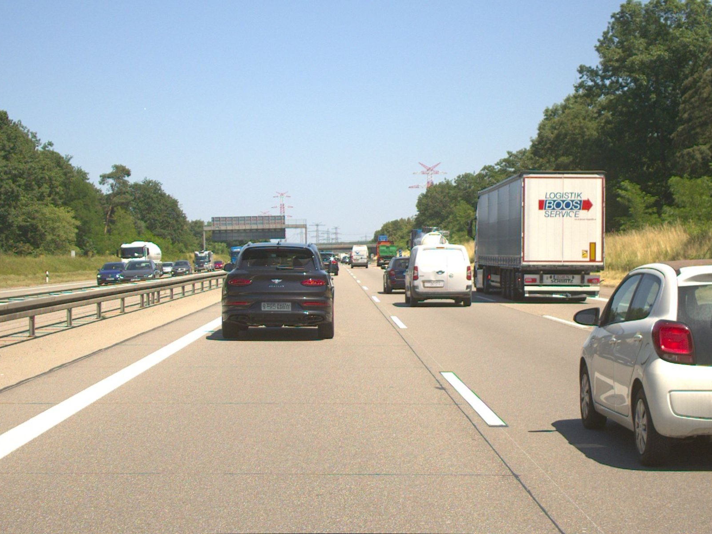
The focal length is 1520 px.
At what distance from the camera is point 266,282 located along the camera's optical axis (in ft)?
80.4

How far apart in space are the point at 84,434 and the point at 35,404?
8.69 ft

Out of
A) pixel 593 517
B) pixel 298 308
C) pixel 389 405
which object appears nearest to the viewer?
pixel 593 517

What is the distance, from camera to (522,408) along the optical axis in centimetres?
1520

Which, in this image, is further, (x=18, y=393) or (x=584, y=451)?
(x=18, y=393)

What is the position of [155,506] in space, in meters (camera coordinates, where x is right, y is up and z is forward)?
(-1.21, -1.44, 9.20)

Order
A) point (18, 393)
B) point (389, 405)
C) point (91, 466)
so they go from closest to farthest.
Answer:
point (91, 466) < point (389, 405) < point (18, 393)

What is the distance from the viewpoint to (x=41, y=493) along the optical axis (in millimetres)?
9688

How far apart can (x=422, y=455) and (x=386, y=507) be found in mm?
2392

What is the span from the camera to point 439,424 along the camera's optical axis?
45.3 ft

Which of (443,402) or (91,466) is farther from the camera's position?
(443,402)

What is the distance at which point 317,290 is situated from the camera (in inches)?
967

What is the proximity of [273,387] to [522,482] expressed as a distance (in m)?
7.47

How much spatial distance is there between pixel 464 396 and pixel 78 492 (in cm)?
732

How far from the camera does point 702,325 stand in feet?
32.2

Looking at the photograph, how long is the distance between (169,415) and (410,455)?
136 inches

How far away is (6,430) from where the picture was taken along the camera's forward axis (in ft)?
42.9

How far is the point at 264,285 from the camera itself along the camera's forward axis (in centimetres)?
2442

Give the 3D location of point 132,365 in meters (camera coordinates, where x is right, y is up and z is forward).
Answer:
(-3.06, -1.33, 20.84)

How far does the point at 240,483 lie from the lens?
10081 mm

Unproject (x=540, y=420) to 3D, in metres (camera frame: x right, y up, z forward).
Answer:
(1.72, -1.42, 14.27)

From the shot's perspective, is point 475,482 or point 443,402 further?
point 443,402

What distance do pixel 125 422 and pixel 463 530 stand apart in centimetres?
587
